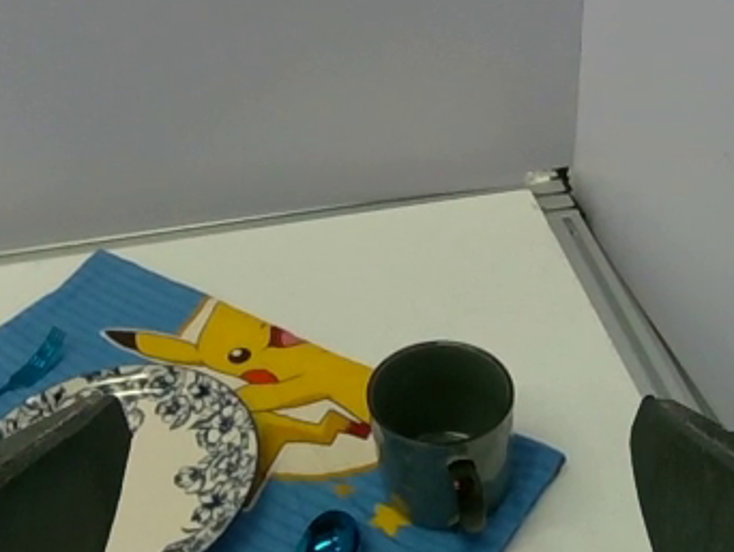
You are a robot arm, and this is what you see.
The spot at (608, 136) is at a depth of seventy-seven centimetres.
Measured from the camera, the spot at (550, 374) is sixty-three centimetres away.
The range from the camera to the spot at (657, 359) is sixty-six centimetres.
